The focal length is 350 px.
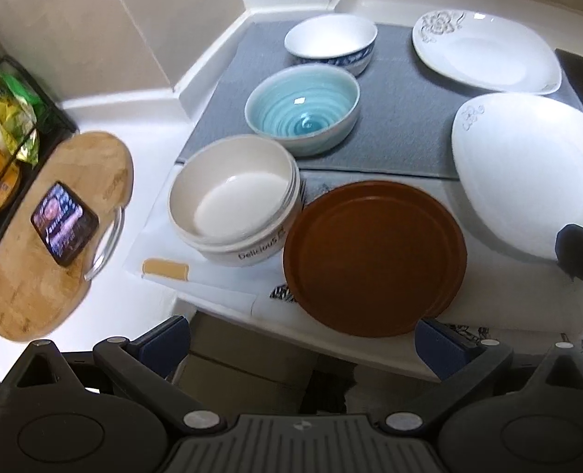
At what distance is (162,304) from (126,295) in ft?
0.159

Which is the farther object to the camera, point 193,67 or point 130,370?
point 193,67

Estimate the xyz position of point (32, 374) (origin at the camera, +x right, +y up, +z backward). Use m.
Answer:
(-0.073, -0.038, -0.070)

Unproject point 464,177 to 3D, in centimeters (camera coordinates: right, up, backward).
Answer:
(14.8, 5.1, -26.7)

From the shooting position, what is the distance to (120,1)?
282 mm

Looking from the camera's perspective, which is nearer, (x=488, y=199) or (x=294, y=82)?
(x=488, y=199)

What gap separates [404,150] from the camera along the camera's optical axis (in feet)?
1.091

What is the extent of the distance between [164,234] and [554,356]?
1.123 feet

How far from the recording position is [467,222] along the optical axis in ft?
0.911

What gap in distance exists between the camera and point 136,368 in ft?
0.256

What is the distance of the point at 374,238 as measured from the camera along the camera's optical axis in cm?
28.1

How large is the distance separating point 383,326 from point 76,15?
49.5 cm

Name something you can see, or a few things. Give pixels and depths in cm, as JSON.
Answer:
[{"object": "wooden board", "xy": [36, 290], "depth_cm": 33.6}, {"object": "teal bowl", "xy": [302, 111], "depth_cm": 37.9}, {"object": "brown round plate", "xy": [374, 259], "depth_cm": 27.2}, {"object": "blue-patterned white bowl", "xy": [332, 43], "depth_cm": 41.6}]

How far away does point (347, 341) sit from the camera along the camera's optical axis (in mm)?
251

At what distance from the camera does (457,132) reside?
0.295 meters

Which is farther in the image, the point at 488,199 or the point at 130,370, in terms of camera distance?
the point at 488,199

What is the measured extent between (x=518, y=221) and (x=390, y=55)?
0.293 meters

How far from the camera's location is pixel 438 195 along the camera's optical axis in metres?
0.298
